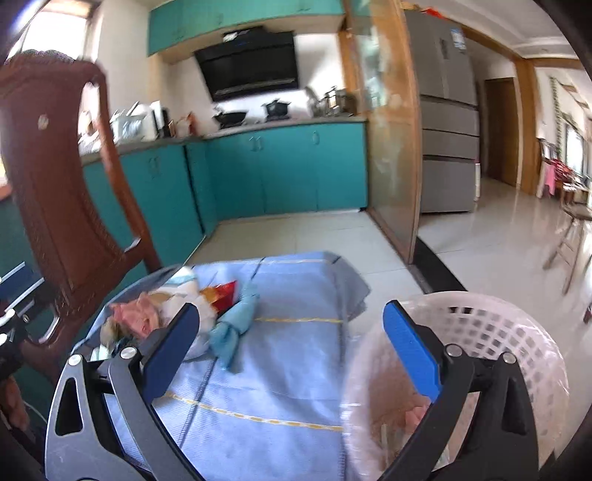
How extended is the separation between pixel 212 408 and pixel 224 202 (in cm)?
176.5

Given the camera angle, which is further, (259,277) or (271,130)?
(271,130)

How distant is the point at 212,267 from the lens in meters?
0.47

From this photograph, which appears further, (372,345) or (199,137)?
(199,137)

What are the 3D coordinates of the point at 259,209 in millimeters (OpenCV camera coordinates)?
(-270, -250, 1842)

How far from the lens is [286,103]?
1.68m

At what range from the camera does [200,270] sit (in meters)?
0.47

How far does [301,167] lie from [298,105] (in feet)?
2.27

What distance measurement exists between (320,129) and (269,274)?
1460 mm

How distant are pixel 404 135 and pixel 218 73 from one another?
167.8cm

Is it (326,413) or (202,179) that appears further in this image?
(202,179)

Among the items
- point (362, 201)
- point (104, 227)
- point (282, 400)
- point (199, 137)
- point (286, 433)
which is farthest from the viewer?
point (362, 201)

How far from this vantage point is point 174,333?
0.08m

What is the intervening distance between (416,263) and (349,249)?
16.27 inches

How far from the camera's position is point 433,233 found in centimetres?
138.4

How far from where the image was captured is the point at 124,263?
0.36 meters

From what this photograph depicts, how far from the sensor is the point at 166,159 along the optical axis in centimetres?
109.4

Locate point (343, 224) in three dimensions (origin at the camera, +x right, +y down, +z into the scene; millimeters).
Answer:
(370, -117, 1658)

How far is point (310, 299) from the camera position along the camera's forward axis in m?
0.35

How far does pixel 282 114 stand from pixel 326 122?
1.393 ft

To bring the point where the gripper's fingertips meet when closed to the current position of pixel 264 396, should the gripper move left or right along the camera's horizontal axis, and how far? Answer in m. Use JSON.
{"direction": "left", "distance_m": 0.032}

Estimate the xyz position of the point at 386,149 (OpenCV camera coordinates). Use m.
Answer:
(0.575, -0.557, 1.243)

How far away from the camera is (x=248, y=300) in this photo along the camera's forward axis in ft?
1.02

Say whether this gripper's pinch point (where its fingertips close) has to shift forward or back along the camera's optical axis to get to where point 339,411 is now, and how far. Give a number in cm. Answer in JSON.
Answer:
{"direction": "forward", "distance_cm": 4.8}

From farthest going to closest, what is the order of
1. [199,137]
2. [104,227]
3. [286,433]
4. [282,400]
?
[199,137], [104,227], [282,400], [286,433]

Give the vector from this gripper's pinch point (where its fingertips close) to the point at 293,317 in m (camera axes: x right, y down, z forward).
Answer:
(0.000, 0.075, 0.186)

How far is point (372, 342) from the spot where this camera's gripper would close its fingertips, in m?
0.12
